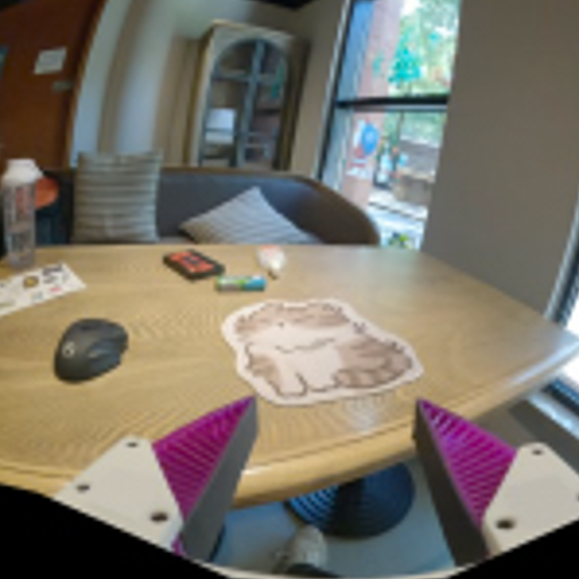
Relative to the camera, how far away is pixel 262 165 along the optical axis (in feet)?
8.965

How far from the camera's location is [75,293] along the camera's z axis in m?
0.501

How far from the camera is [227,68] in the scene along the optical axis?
2.105 meters

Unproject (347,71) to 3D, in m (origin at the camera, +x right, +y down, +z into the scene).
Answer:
(0.353, -1.512, 1.991)

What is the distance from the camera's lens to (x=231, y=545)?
79.1 centimetres

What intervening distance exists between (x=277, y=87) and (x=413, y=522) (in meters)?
2.900

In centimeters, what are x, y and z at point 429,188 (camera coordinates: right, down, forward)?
(72.7, -53.8, 163.6)

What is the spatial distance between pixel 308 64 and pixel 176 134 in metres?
1.201

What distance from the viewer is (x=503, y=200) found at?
1.080 meters

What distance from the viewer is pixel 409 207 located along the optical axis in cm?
179.3

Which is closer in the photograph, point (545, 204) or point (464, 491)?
point (464, 491)

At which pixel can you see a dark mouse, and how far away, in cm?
(91, 347), 33.6 cm

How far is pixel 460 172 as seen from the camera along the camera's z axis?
1.242 meters

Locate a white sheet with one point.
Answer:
[29, 289]

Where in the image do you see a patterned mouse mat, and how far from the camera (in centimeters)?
(316, 347), 45.5 centimeters

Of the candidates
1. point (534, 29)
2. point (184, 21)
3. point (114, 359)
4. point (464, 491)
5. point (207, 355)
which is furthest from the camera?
point (184, 21)

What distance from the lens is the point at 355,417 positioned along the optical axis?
1.103ft

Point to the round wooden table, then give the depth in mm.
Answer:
(409, 308), 612 mm

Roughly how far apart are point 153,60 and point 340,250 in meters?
2.379

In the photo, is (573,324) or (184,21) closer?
(573,324)

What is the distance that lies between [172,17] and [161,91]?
0.664 meters
